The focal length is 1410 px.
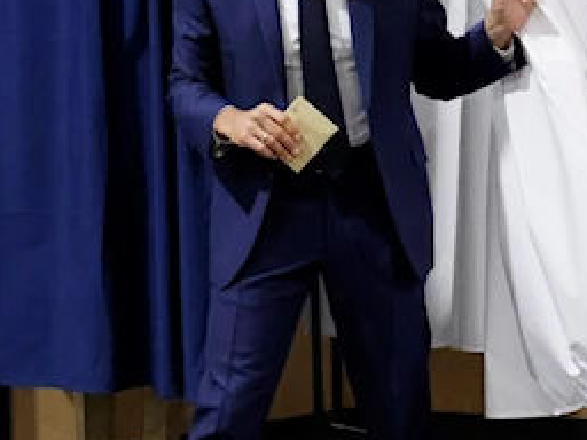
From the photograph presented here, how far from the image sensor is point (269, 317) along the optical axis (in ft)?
8.05

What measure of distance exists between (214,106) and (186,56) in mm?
147

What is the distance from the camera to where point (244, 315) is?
245cm

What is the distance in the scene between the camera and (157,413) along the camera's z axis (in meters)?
3.16

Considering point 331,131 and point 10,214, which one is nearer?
point 331,131

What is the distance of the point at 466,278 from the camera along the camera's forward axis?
9.35 feet

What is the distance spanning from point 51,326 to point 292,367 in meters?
1.06

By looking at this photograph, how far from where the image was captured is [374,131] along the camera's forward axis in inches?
95.2

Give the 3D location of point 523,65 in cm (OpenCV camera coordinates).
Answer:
(40, -27, 246)

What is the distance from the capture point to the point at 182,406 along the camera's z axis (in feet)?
10.5

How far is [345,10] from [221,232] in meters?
0.44

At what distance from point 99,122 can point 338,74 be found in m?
0.55

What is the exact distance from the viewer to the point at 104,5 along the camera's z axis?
2.78m

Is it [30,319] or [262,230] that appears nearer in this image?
[262,230]

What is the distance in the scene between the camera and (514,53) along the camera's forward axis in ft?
8.05

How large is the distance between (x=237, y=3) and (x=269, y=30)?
79 millimetres

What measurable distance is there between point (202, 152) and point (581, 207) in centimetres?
66

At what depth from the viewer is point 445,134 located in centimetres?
281

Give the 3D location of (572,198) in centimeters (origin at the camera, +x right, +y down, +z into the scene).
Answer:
(48, -4, 243)

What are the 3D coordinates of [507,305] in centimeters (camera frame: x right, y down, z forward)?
(40, 16, 266)
